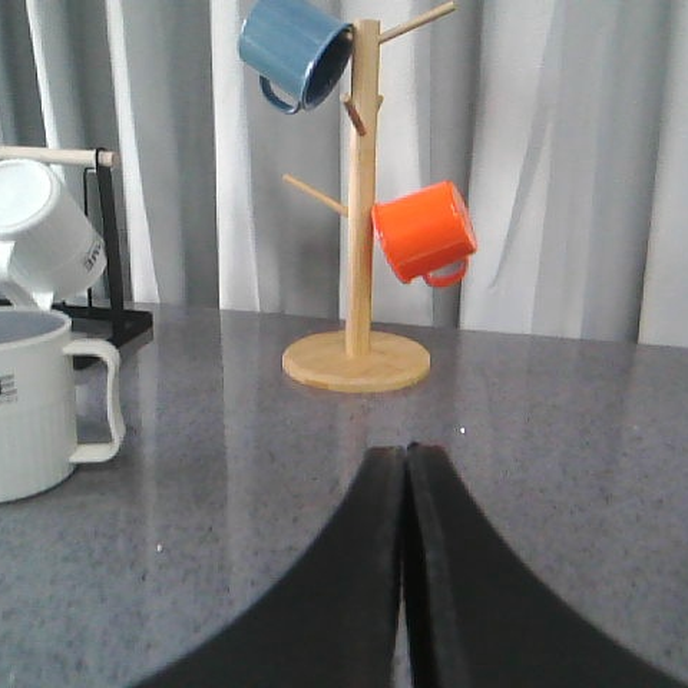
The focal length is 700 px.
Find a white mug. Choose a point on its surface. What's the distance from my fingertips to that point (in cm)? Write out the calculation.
Where the fingertips would meet: pixel (420, 520), depth: about 11.7 cm
White mug: pixel (13, 445), depth: about 40.0 cm
Forward = object depth - fingertip depth = 40.0 - 11.7 = 28.3 cm
Right of the fingertips: about -22.1 cm
Down from the fingertips: about 3.4 cm
Distance = sqrt(forward^2 + right^2 + down^2) = sqrt(28.3^2 + (-22.1)^2 + 3.4^2) = 36.1 cm
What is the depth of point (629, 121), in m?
0.68
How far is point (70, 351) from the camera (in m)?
0.41
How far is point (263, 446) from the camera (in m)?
0.49
